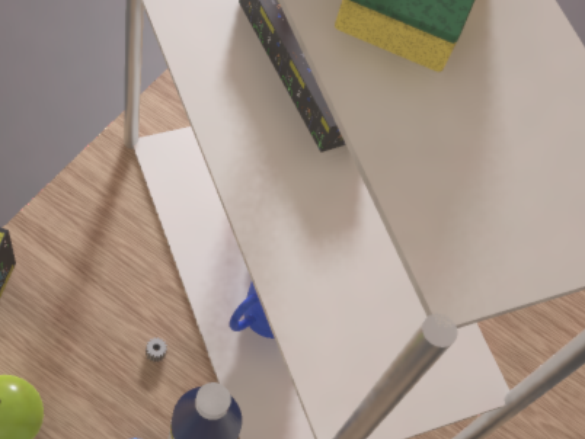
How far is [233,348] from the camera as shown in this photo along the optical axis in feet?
3.266

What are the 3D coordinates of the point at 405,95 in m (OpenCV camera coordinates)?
(0.064, -0.070, 0.522)

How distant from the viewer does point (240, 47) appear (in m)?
0.867

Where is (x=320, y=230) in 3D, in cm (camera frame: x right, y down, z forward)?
(2.4, 1.0, 78.0)

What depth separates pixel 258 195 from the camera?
78.7 cm

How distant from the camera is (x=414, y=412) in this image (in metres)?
0.710

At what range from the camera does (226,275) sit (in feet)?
3.411

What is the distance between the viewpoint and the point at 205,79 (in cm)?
84.0

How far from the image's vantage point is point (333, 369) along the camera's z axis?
716mm

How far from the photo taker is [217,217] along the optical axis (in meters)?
1.077

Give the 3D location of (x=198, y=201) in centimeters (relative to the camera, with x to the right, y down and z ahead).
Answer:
(-11.4, -2.2, 108.4)

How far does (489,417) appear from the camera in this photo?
0.757 m
